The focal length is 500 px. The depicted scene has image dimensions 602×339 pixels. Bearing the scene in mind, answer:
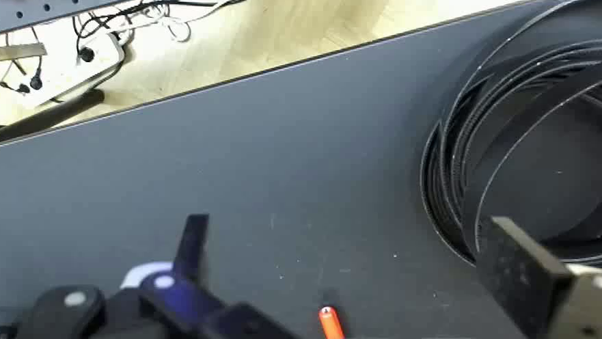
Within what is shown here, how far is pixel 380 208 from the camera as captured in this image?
502 mm

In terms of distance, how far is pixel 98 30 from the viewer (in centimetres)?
119.9

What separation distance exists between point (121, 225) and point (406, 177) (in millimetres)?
304

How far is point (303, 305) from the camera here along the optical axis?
547 millimetres

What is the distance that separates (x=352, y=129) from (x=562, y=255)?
0.208 metres

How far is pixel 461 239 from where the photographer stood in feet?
1.520

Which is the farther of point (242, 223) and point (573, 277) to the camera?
point (242, 223)

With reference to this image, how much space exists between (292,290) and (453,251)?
0.175 metres

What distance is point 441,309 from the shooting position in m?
0.536

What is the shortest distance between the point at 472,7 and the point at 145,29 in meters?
0.777

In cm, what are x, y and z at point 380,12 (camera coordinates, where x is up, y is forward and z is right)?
(36.5, 119.7, 18.3)

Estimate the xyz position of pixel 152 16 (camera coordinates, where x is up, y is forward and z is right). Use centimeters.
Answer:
(37.8, 121.4, -36.6)

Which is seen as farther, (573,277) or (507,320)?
(507,320)

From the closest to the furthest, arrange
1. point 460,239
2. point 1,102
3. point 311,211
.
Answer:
point 460,239 < point 311,211 < point 1,102

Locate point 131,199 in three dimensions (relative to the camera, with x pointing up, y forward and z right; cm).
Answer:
(-3.2, 52.0, -18.1)

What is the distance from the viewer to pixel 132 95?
1.298 meters

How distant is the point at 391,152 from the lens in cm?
48.2

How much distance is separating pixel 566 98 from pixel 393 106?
13.9 centimetres

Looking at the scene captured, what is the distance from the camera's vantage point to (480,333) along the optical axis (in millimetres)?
542

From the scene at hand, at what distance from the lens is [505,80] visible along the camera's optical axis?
42.1 centimetres

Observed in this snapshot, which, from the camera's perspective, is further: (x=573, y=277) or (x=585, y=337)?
(x=573, y=277)

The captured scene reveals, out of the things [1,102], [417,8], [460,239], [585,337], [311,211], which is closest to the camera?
[585,337]

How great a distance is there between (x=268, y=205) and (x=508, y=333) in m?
0.283
